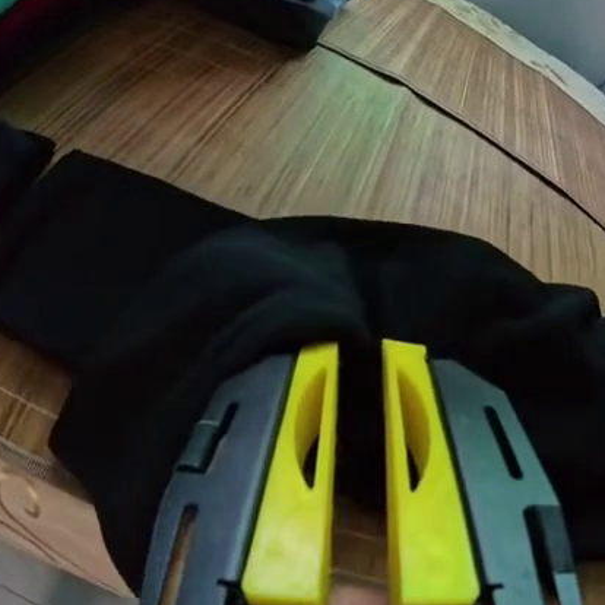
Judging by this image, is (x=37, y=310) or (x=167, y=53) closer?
(x=37, y=310)

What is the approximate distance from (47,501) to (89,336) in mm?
127

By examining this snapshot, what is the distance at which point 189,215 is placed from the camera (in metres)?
0.37

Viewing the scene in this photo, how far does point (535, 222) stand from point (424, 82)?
0.33 meters

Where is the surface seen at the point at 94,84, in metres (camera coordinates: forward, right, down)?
(0.455, -0.268, -0.279)

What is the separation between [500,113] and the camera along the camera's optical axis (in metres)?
0.73

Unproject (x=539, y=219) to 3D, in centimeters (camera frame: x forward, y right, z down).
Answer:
(58.6, 37.7, -14.3)

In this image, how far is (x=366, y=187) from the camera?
49.1 cm

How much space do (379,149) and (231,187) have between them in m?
0.22

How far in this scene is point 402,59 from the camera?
0.70 metres

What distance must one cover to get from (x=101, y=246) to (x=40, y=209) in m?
0.07

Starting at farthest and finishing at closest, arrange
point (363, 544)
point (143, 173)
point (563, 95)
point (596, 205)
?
point (563, 95) > point (596, 205) > point (143, 173) > point (363, 544)

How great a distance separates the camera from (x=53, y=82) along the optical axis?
441 mm

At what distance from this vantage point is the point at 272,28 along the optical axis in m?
0.58

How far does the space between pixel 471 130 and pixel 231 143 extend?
42.8cm

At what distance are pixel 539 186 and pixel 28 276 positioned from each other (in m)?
0.74

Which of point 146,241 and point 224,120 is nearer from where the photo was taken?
point 146,241

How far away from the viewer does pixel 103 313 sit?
30.3cm

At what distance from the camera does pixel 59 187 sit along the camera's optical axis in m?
0.34

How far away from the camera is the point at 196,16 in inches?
23.15

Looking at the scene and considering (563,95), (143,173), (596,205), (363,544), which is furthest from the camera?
(563,95)

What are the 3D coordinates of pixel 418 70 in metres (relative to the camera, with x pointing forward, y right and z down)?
(0.695, 0.204, -0.444)

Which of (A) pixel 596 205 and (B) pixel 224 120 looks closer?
(B) pixel 224 120
